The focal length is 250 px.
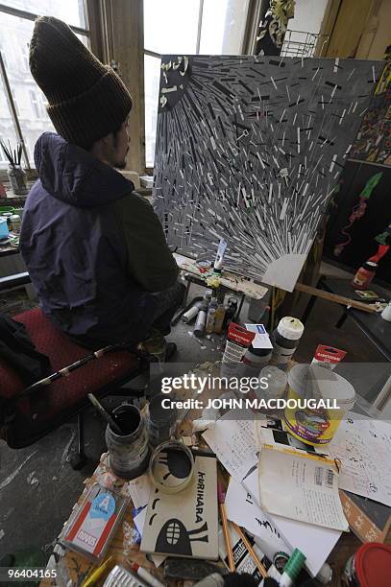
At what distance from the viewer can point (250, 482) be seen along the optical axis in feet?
1.81

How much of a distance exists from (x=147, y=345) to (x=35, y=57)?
1.09 m

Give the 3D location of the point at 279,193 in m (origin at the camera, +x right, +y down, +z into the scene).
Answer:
(0.40, -0.48, 1.18)

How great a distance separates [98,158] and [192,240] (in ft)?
2.77

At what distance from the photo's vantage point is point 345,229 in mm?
2154

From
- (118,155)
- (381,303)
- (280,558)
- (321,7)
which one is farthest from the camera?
(321,7)

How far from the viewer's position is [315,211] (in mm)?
1110

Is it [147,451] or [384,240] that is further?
[384,240]

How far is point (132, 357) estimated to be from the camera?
1000 mm

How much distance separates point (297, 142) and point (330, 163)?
0.17 meters

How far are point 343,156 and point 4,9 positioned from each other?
204cm

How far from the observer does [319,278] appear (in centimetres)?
195

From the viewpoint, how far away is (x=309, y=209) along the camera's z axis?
1.12 meters

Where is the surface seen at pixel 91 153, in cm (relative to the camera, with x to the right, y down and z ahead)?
(-35, -47, 83)

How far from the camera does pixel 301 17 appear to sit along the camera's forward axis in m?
2.23

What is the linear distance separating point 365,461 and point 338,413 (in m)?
0.13

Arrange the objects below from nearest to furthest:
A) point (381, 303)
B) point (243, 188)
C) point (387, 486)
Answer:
point (387, 486) → point (243, 188) → point (381, 303)

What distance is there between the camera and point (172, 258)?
102 cm

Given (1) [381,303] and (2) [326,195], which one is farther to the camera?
(1) [381,303]

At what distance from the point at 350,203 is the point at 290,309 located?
1056 mm

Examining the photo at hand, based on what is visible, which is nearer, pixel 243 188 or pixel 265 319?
pixel 243 188

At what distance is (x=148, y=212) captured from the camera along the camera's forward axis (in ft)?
2.84

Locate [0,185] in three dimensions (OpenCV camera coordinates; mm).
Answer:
(-1241, -687, 1576)
